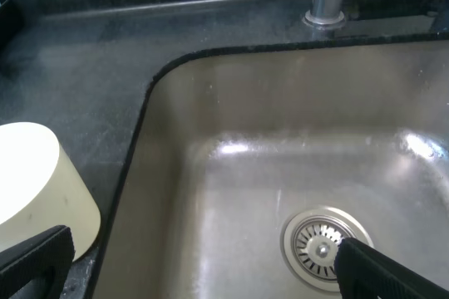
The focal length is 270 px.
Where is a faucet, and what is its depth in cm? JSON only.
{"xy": [324, 17], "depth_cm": 36.1}
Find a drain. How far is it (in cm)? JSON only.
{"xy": [317, 229], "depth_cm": 38.5}
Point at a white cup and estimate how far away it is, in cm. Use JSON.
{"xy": [14, 192], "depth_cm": 14.0}
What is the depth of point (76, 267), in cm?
19.6
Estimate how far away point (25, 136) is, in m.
0.165
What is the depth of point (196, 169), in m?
0.455
